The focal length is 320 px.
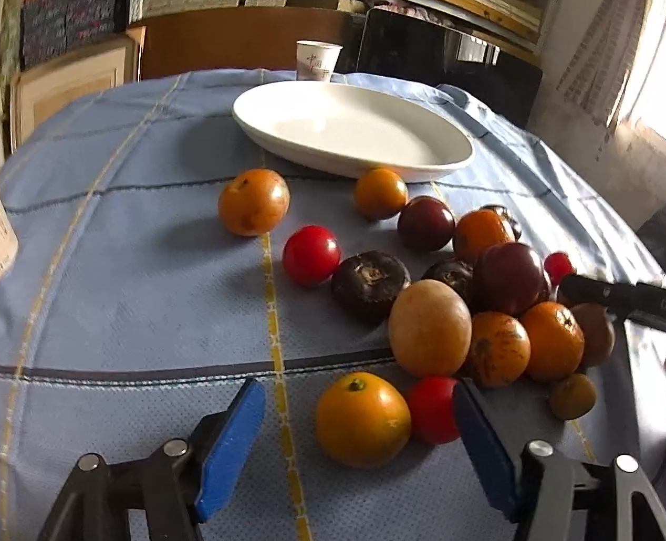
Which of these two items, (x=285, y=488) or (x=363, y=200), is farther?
(x=363, y=200)

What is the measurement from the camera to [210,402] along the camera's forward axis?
0.420 feet

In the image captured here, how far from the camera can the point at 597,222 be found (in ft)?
1.123

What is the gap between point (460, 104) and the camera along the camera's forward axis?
1.930ft

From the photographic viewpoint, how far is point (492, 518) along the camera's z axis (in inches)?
3.83

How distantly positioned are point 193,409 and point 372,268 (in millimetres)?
116

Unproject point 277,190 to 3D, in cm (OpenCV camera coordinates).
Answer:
(-3.4, -4.8, 18.8)

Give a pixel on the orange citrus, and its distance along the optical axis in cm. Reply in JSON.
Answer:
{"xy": [362, 419], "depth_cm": 10.2}

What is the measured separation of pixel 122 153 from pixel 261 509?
0.337 metres

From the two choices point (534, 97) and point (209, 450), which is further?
point (534, 97)

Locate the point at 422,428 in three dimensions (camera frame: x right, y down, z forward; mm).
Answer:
(36, 64, 117)

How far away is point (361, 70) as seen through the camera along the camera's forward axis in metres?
1.131

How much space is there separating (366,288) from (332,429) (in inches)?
3.05

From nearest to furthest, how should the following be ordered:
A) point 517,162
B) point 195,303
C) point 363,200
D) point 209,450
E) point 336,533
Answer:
point 209,450 → point 336,533 → point 195,303 → point 363,200 → point 517,162

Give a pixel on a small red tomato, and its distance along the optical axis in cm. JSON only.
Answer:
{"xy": [433, 408], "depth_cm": 11.7}

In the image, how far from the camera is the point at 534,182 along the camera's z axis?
1.190ft

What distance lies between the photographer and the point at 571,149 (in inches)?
48.49

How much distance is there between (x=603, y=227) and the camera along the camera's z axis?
337 millimetres

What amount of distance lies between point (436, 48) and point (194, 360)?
1.459 metres
